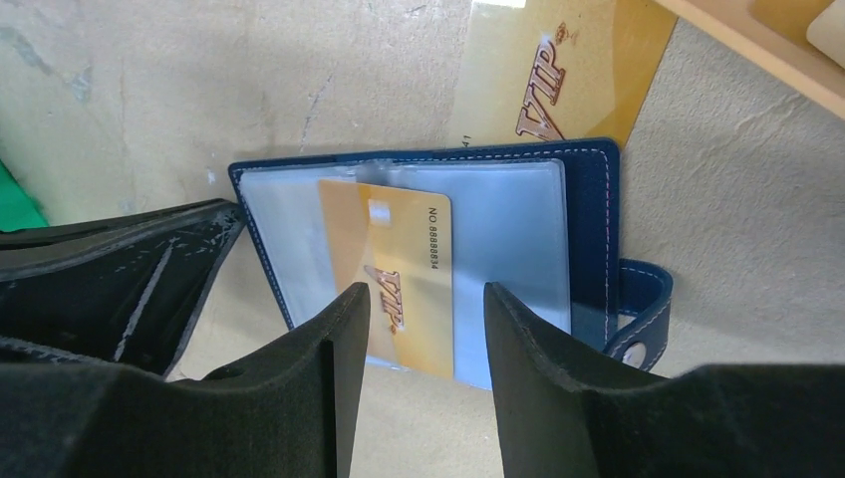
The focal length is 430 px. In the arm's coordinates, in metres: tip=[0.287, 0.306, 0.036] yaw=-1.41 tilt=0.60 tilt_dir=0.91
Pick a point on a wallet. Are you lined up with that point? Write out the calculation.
Wallet: at (617, 288)
Where the gripper would land, going straight down: (444, 268)
Gap right in the image ~ 0.059 m
Gap up in the image ~ 0.005 m, after correcting for the viewing angle (in raw pixels, the point is below the landing spot)
Image right, in the arm's axes = (cos(yaw), sin(yaw)) = (cos(-1.41), sin(-1.41)) = (0.160, -0.987)
Image up, in the arm's axes = (-sin(yaw), cos(yaw)) = (0.987, 0.160)
Move = gap right * image right + gap up * image up = 0.059 * (0.160, -0.987) + 0.005 * (0.987, 0.160) = (0.014, -0.057) m
New position = tip + move = (0.287, 0.306) + (0.014, -0.057) = (0.301, 0.249) m
Length of the move = sqrt(0.014**2 + (-0.057)**2) = 0.059 m
Lined up (within 0.02 m)? 0.059 >= 0.02, so no
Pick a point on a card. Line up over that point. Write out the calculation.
Card: at (389, 223)
Where the gripper would land, going straight down: (444, 268)
Gap right in the image ~ -0.023 m
Gap up in the image ~ 0.014 m
Image right, in the arm's axes = (cos(yaw), sin(yaw)) = (cos(-1.41), sin(-1.41)) = (0.160, -0.987)
Image up, in the arm's axes = (-sin(yaw), cos(yaw)) = (0.987, 0.160)
Move = gap right * image right + gap up * image up = -0.023 * (0.160, -0.987) + 0.014 * (0.987, 0.160) = (0.010, 0.025) m
New position = tip + move = (0.287, 0.306) + (0.010, 0.025) = (0.297, 0.331) m
Length of the move = sqrt(0.010**2 + 0.025**2) = 0.027 m
Lined up already (within 0.02 m)? 0.027 >= 0.02, so no
